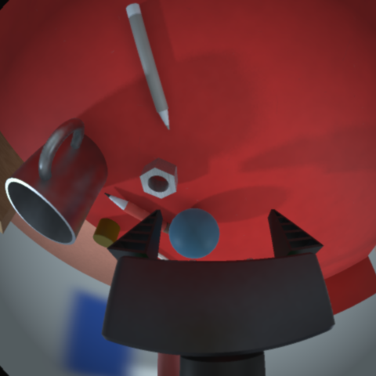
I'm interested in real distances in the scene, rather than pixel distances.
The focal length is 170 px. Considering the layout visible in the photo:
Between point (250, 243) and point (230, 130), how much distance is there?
19.3 centimetres

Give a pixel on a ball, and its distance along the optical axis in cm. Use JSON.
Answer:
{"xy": [193, 234], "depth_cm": 15.8}

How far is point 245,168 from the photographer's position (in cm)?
15.8

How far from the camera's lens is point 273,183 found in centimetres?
16.7

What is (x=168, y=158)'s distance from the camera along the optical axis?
0.156m

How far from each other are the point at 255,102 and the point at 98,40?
137 millimetres

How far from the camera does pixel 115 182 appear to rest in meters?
0.180

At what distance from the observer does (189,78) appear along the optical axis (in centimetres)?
10.8

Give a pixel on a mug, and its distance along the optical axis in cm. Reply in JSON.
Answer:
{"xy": [60, 186], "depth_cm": 10.2}

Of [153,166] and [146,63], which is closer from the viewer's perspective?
[146,63]

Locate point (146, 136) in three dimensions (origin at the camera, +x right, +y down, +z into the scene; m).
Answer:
(-0.038, -0.046, 0.142)

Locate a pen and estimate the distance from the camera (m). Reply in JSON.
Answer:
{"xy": [147, 61], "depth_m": 0.092}

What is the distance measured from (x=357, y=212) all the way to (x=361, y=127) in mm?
190

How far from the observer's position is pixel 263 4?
0.196ft

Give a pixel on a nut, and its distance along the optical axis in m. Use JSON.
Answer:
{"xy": [156, 184], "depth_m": 0.169}

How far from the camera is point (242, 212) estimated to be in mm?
201

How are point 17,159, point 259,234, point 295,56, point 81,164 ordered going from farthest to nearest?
1. point 17,159
2. point 259,234
3. point 81,164
4. point 295,56

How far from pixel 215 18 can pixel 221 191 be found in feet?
0.530

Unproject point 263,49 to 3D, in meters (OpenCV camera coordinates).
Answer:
(0.052, -0.102, 0.085)

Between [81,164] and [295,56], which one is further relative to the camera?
[81,164]

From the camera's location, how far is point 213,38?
0.085m

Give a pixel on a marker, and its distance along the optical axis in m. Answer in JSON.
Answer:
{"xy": [136, 211], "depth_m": 0.193}

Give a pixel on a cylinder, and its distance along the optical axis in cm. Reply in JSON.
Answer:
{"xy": [106, 232], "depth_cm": 21.0}
